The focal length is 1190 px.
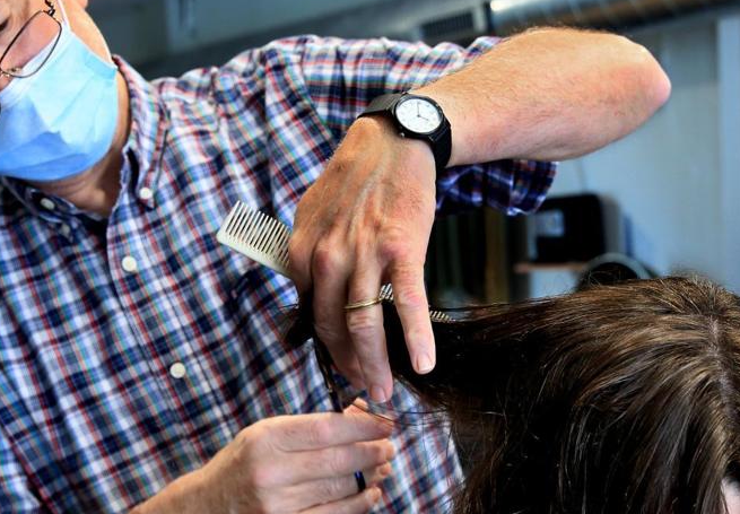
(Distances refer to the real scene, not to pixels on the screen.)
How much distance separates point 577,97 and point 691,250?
4.07m

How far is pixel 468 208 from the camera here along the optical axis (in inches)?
53.5

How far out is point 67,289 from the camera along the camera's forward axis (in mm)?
1328

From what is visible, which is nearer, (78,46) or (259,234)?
(259,234)

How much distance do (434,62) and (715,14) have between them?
3.22 metres

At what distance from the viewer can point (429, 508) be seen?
130 centimetres

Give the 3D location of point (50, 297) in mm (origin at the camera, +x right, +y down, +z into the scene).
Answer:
(-345, 45, 1327)

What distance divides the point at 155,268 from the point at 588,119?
1.60ft

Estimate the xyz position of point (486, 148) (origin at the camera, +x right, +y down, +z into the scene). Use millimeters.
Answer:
(106, -98, 1086)

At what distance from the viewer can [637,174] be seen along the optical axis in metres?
5.32

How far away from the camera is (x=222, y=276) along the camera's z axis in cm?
131

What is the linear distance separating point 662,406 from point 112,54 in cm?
79

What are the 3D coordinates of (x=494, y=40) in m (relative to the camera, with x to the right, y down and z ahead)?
(0.13, -0.23, 1.27)

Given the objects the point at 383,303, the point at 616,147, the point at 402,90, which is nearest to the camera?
the point at 383,303

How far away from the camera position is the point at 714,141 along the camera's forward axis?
493 cm

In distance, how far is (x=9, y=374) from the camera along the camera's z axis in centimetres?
131

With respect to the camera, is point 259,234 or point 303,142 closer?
point 259,234

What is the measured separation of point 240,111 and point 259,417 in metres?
0.35

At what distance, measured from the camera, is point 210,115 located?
139 cm

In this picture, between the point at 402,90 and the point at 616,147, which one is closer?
the point at 402,90

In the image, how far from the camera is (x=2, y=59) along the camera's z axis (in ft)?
4.20

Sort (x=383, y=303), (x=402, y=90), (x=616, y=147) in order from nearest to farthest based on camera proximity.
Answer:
(x=383, y=303), (x=402, y=90), (x=616, y=147)

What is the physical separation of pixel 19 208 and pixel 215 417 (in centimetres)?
32
